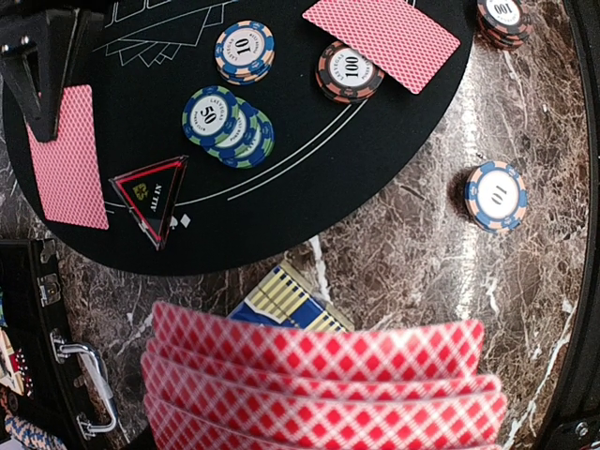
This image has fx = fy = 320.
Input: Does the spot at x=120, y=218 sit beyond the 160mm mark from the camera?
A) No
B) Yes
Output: B
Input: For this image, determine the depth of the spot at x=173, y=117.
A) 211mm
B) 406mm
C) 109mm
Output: A
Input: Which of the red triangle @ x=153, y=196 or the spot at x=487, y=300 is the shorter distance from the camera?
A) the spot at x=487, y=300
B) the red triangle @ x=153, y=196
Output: A
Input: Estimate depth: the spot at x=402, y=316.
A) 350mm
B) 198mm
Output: B
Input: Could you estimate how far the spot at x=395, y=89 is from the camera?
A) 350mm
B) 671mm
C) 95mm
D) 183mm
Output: D
